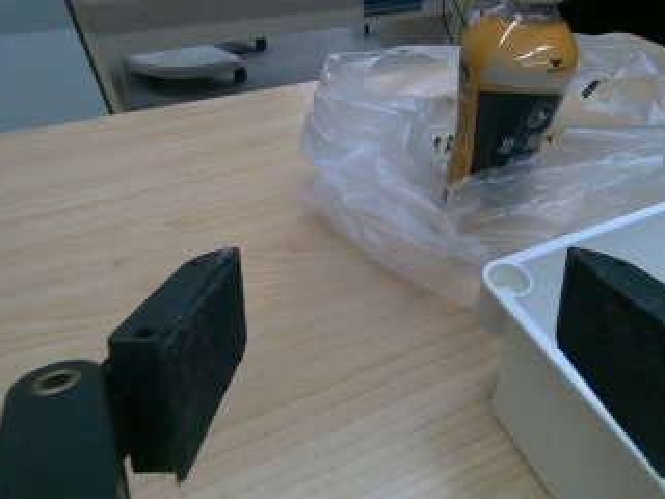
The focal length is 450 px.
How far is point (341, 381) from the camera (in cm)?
23.0
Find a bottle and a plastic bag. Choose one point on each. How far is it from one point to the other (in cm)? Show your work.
Bottle: pixel (518, 53), depth ≈ 20.8 cm
Plastic bag: pixel (653, 129), depth ≈ 21.1 cm
Difference across the image ≈ 7.3 cm
Depth difference = 21.1 − 20.8 = 0.3 cm
Distance = √(difference across the image² + depth difference²) = √(7.3² + 0.3²) = 7.3 cm
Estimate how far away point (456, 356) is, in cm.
24.2
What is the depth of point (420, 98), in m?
0.34
